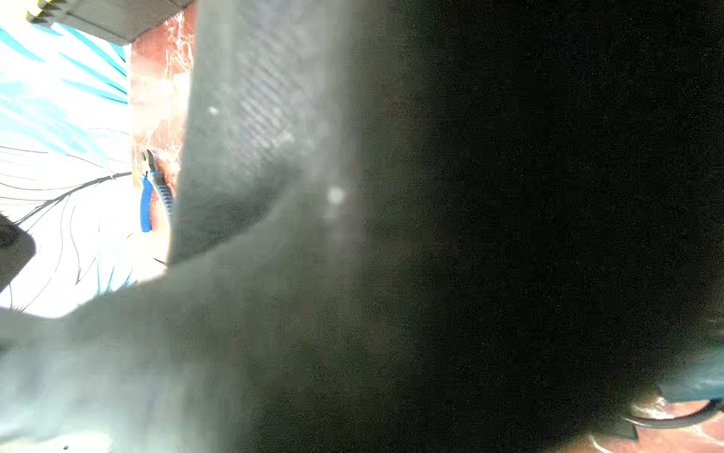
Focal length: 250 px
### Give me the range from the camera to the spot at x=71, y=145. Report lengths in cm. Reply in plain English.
From where the picture was taken, the spot at x=71, y=145 is about 50.9 cm away.

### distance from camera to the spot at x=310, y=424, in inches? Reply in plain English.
The estimated depth of the spot at x=310, y=424 from the camera is 2.8 in.

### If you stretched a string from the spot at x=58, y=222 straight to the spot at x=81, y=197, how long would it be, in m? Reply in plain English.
The spot at x=81, y=197 lies at a distance from the spot at x=58, y=222 of about 0.058 m.

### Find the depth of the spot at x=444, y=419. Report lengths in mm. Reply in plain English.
The spot at x=444, y=419 appears at a camera distance of 70 mm.

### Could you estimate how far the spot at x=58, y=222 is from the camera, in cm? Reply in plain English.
The camera is separated from the spot at x=58, y=222 by 50.1 cm.

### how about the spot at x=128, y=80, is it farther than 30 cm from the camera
yes

